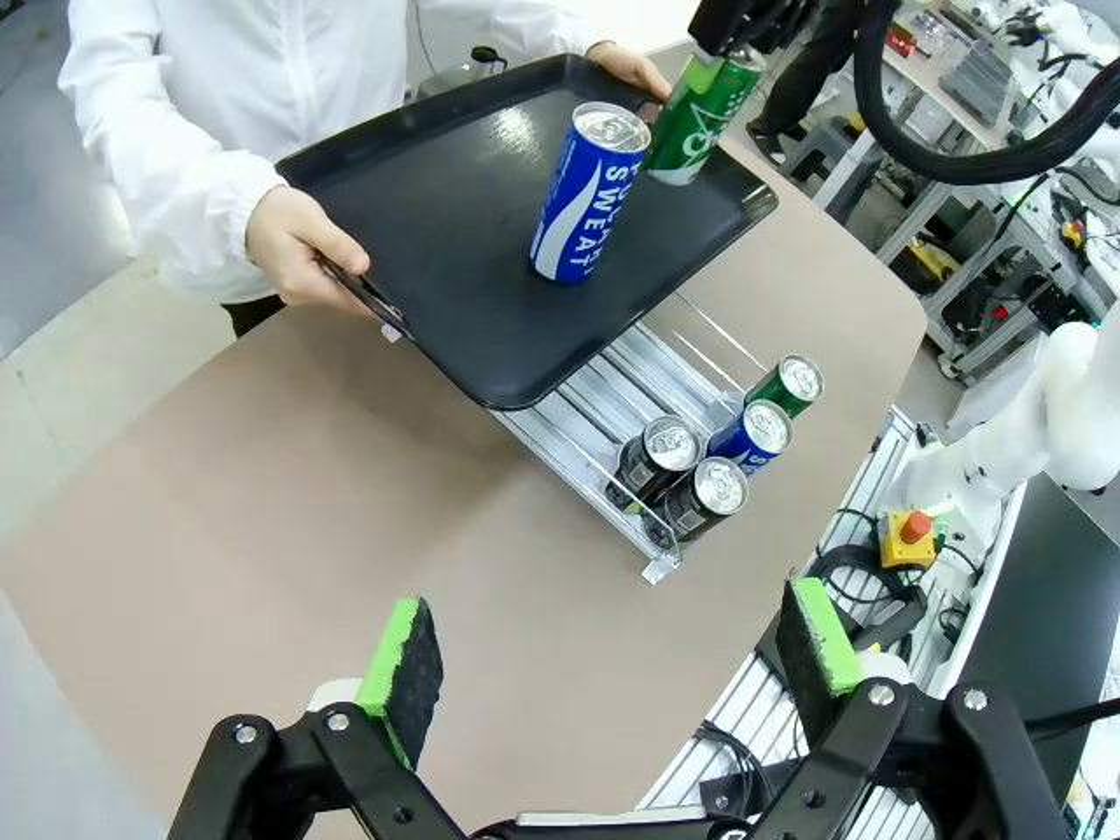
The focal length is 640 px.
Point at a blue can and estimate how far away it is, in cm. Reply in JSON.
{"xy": [608, 139], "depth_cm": 40.2}
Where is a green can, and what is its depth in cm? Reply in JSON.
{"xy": [795, 384], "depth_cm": 56.7}
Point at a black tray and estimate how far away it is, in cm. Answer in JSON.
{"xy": [438, 182], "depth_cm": 51.6}
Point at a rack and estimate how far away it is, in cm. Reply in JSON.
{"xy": [690, 371], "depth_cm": 71.5}
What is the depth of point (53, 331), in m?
1.36
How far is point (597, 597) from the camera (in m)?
0.58
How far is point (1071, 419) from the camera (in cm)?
59.6
